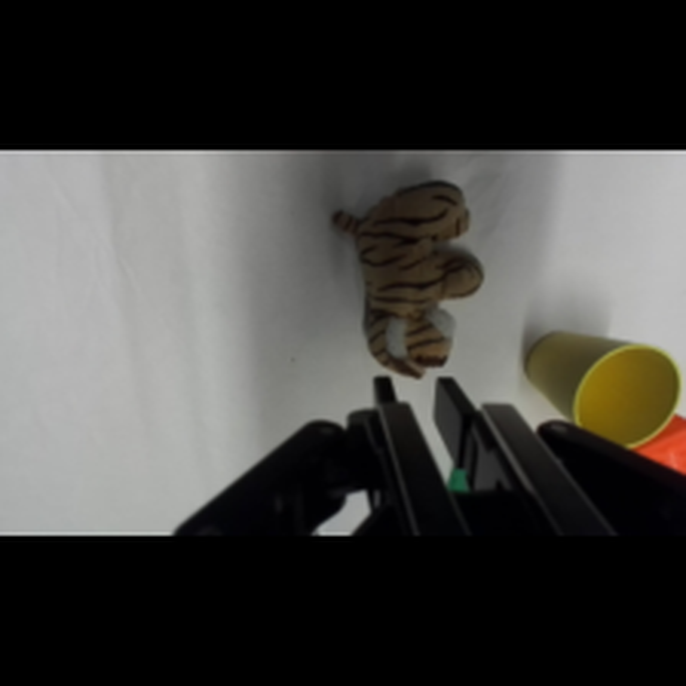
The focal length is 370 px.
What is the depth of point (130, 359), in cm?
30.7
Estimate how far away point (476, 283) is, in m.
0.294
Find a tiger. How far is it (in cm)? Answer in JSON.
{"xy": [418, 292], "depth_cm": 26.3}
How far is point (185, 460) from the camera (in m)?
0.331
